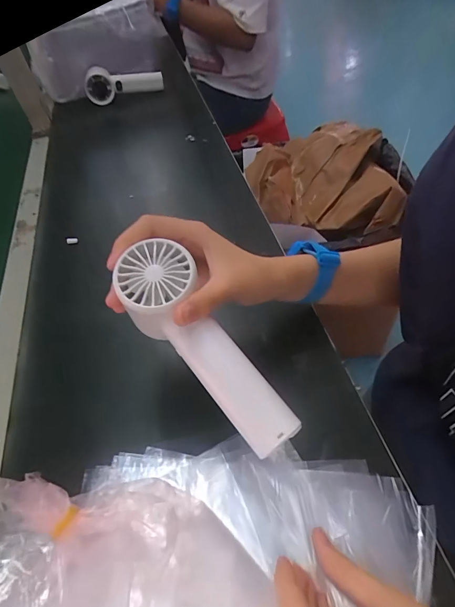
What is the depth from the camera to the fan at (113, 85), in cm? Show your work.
Edge pixels: (84, 82), (164, 89)
True span across the view ~ 15.6 cm
Span in the image = sqrt((164 - 84)**2 + (89 - 82)**2) = 80 px
Focal length ~ 360 px
Distance from the camera = focal length * true span / span in the image = 360 * 15.6 / 80 = 70.2 cm
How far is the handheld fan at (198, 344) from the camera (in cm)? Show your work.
Edge pixels: (133, 244), (270, 454)
True span across the view ~ 16.5 cm
Span in the image = sqrt((270 - 133)**2 + (454 - 244)**2) = 251 px
Distance from the camera = focal length * true span / span in the image = 360 * 16.5 / 251 = 23.7 cm
